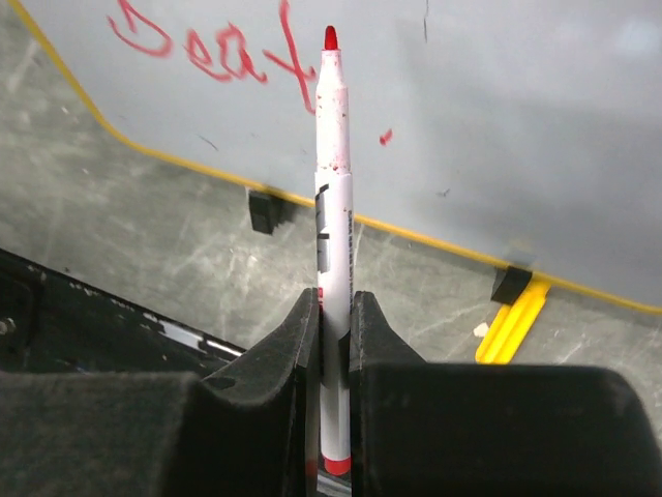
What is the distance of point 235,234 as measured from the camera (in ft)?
1.013

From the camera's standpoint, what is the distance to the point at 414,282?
28.1 centimetres

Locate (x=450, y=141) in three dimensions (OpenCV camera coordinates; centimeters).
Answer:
(4.8, -4.3, 17.7)

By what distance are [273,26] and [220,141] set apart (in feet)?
0.311

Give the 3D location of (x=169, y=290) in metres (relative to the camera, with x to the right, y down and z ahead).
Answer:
(-0.115, 0.030, 0.329)

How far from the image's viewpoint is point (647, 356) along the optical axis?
25.1 centimetres

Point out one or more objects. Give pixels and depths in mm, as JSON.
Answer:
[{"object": "red marker", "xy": [333, 155], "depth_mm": 112}]

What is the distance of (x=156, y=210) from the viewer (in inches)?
12.67

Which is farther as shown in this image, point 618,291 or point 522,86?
point 618,291

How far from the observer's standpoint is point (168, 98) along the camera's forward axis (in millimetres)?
231

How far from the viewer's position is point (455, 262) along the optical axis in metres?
0.273

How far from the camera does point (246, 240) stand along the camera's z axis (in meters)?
0.307

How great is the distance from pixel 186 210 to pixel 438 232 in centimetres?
17.6

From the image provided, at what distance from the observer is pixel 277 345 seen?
0.333 ft

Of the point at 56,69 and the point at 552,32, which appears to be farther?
the point at 56,69

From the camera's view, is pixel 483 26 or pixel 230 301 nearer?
pixel 483 26

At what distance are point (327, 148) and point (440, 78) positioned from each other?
0.217 feet

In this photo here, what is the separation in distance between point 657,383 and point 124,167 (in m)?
0.371
